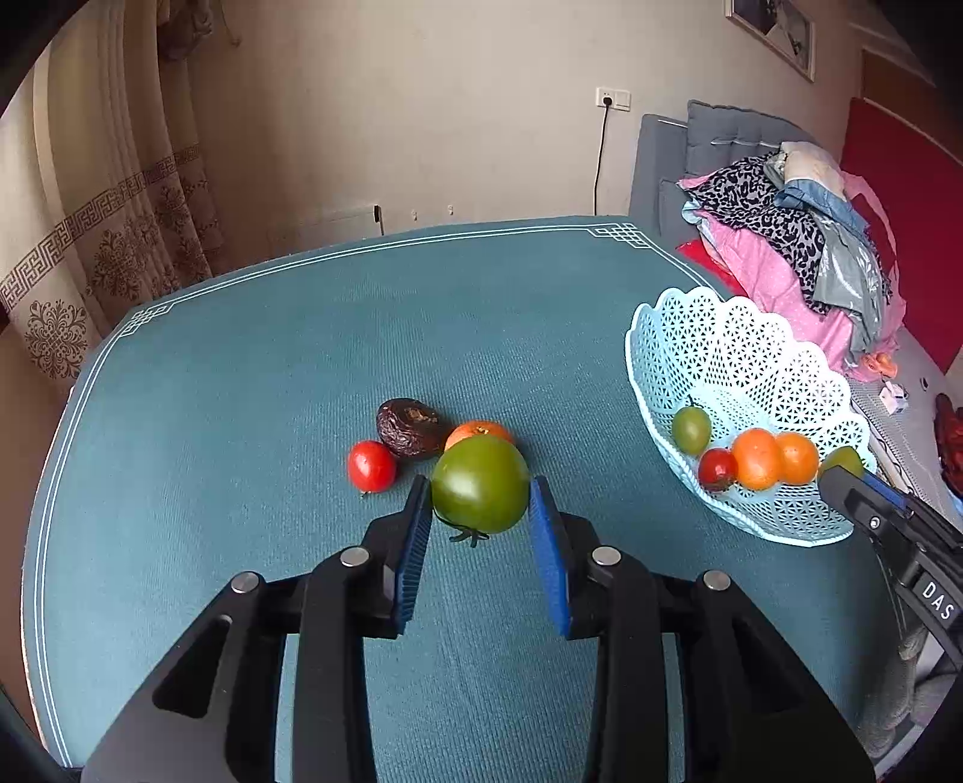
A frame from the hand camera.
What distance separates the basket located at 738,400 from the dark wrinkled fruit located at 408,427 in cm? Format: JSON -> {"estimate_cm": 25.7}
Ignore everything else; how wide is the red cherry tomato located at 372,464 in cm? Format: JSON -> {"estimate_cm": 2.9}
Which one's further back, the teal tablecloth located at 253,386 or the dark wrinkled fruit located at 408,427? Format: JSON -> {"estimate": "teal tablecloth"}
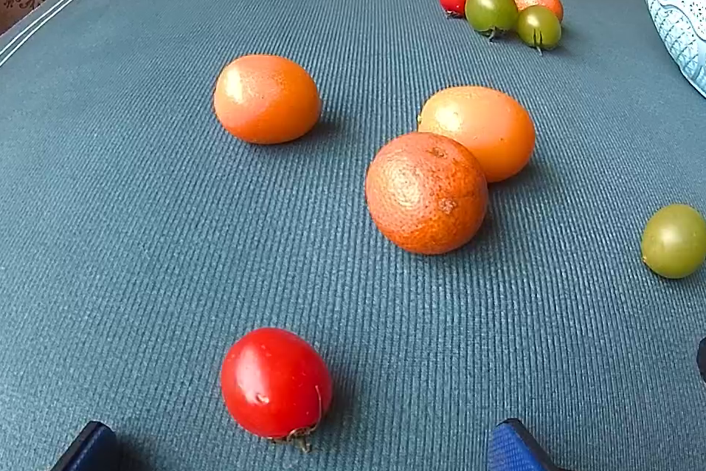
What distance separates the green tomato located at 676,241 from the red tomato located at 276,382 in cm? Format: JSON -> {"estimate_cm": 14.7}
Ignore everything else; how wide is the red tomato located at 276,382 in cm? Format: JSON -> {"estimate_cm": 2.8}
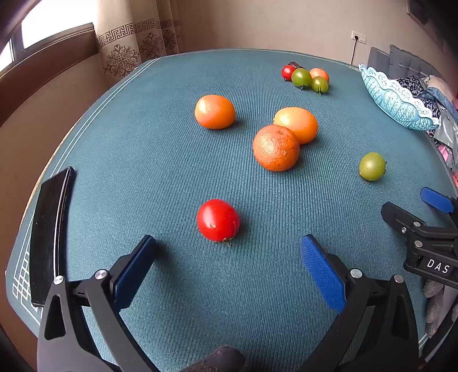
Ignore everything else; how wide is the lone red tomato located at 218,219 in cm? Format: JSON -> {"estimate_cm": 2.8}
